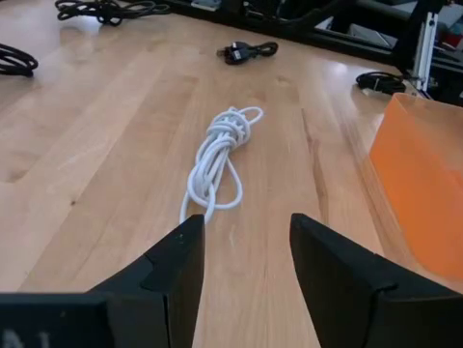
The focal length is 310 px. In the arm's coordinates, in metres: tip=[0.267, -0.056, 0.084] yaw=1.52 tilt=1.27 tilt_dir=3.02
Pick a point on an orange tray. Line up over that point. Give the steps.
Orange tray: at (446, 184)
Going straight down, the gripper lands: below the image
Offset right in the image ≈ 0.163 m
Offset up in the image ≈ 0.098 m
Image right, in the arm's axes = (cos(yaw), sin(yaw)) = (cos(1.52), sin(1.52)) = (0.051, 0.999)
Image up, in the arm's axes = (-sin(yaw), cos(yaw)) = (-0.999, 0.051)
Move = offset right × image right + offset up × image up = 0.163 × (0.051, 0.999) + 0.098 × (-0.999, 0.051) = (-0.090, 0.168) m
New position = tip + move = (0.267, -0.056) + (-0.090, 0.168) = (0.177, 0.112) m
Distance to move = √((-0.090)² + 0.168²) = 0.191 m
Lined up to begin with (within 0.02 m)? 0.191 ≥ 0.02, so no
